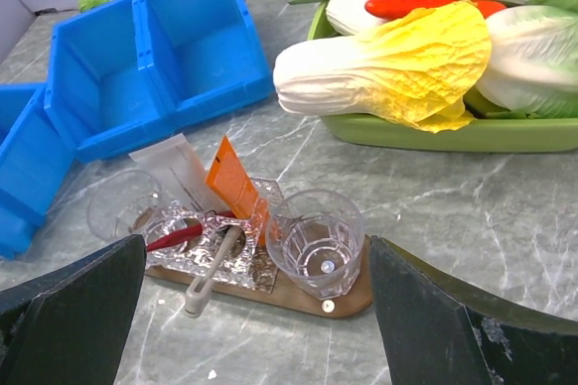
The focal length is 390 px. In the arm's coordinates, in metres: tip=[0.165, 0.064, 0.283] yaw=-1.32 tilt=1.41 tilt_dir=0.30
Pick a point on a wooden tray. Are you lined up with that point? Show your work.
Wooden tray: at (287, 297)
Spot straight below the gripper: (338, 354)
Gap right in the image ~ -0.045 m
Gap up in the image ~ 0.054 m
Image right, in the arm's axes = (cos(yaw), sin(yaw)) = (cos(-1.32), sin(-1.32)) = (0.248, -0.969)
Image up, in the arm's axes = (-sin(yaw), cos(yaw)) = (0.969, 0.248)
Move = gap right * image right + gap up * image up = -0.045 * (0.248, -0.969) + 0.054 * (0.969, 0.248) = (0.041, 0.057) m
New position = tip + move = (0.165, 0.064) + (0.041, 0.057) = (0.206, 0.121) m
Distance to move = sqrt(0.041**2 + 0.057**2) = 0.070 m
Lined up (within 0.02 m)? 0.070 >= 0.02, so no
